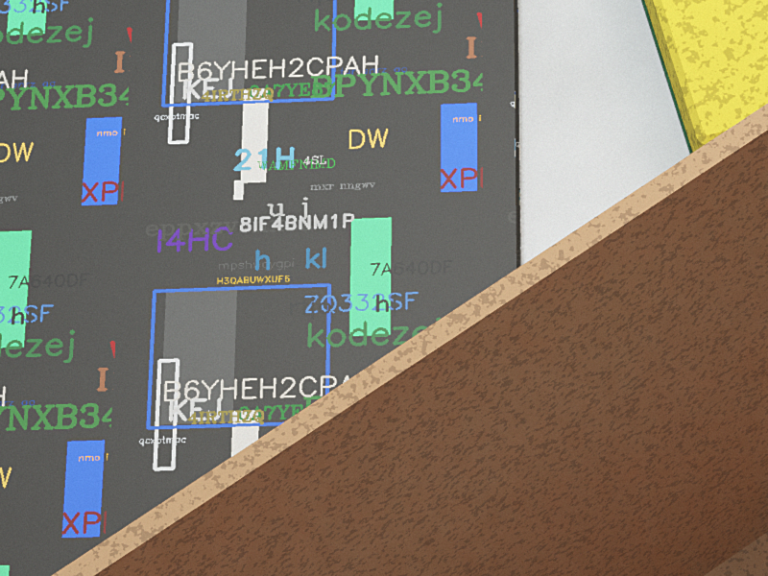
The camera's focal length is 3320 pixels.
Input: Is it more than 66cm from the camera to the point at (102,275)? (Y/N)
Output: Y
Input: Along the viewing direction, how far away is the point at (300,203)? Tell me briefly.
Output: 92.6cm, roughly.
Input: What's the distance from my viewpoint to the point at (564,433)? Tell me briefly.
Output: That's 75.5cm.
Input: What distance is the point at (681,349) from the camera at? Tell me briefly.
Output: Its depth is about 75.9cm.
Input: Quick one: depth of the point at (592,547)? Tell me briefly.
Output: 82.0cm.
